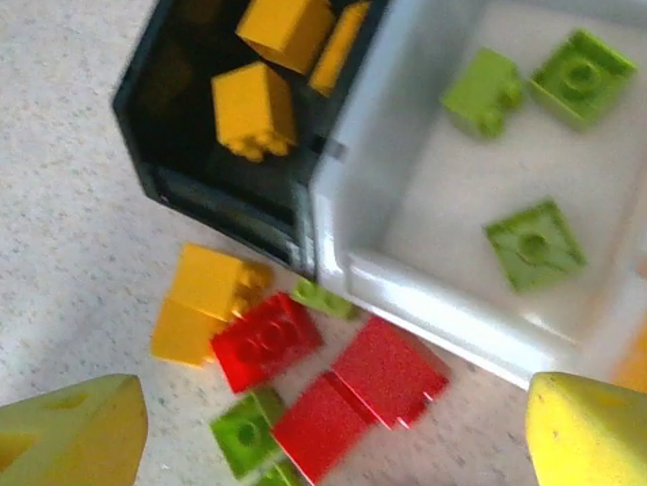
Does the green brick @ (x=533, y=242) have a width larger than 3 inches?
no
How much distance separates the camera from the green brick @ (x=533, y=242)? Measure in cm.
23
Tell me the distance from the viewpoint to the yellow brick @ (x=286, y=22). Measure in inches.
11
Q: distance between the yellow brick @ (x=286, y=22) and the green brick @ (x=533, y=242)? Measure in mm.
166
